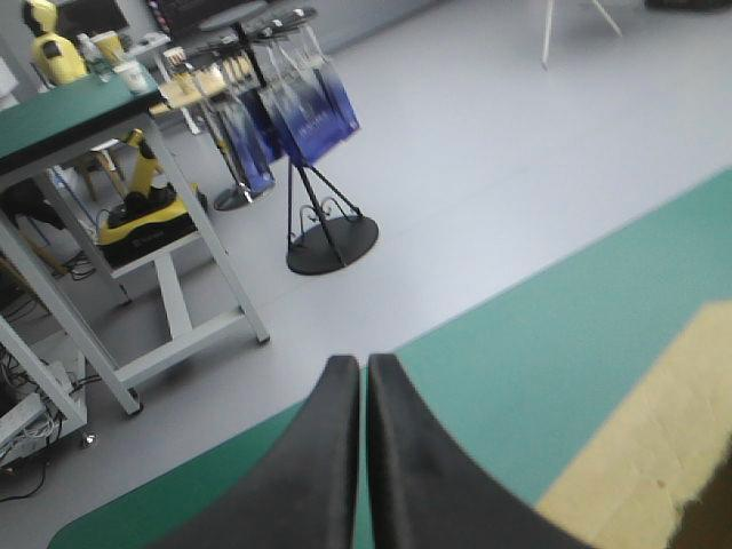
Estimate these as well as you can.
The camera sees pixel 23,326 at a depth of 10.3 feet.
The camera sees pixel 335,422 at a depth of 0.3 feet.
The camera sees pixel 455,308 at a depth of 6.9 feet.
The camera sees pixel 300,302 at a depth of 8.1 feet.
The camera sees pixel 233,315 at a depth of 7.8 feet.
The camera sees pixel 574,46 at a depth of 12.8 feet.
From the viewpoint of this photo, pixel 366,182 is 10.6 feet away.
